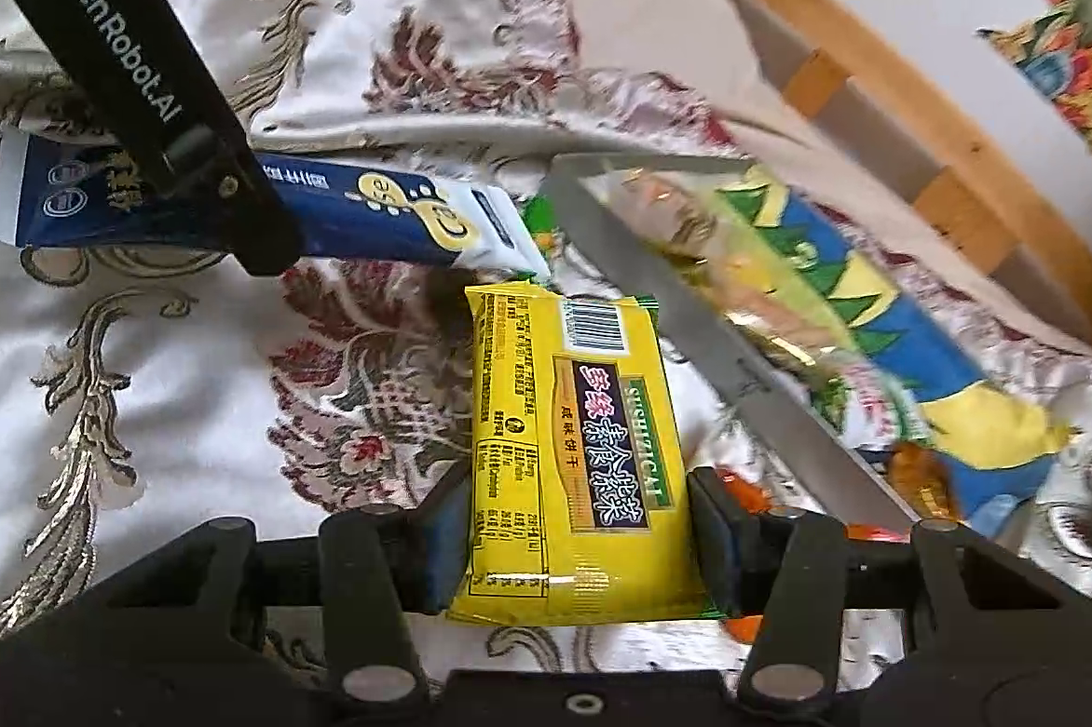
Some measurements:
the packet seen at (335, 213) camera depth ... 17 cm.
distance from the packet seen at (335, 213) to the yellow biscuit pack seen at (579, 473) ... 9 cm.
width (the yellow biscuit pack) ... 4 cm.
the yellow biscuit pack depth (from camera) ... 13 cm.
